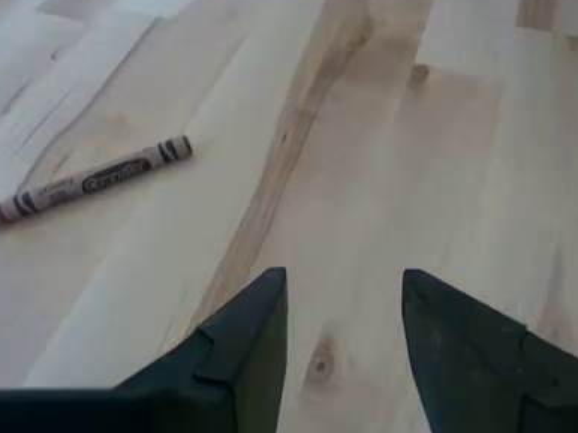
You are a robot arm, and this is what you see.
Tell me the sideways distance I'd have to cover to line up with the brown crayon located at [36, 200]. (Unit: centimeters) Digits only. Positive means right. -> -11.9
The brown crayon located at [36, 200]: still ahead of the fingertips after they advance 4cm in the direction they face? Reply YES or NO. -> YES
